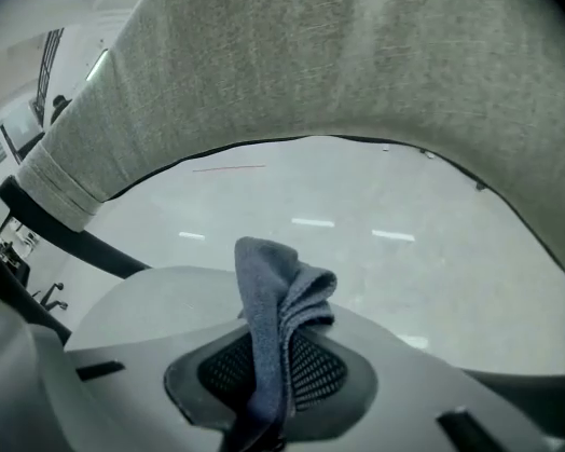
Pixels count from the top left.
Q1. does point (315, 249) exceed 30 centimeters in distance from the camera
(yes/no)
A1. yes

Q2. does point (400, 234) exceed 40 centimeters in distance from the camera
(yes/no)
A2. yes

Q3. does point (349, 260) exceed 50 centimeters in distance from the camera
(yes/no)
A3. yes

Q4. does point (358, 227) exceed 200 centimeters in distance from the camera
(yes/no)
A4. no

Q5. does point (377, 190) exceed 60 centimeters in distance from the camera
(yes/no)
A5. yes

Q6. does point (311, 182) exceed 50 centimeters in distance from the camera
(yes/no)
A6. yes

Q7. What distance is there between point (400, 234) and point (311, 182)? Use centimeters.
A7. roughly 65 centimeters

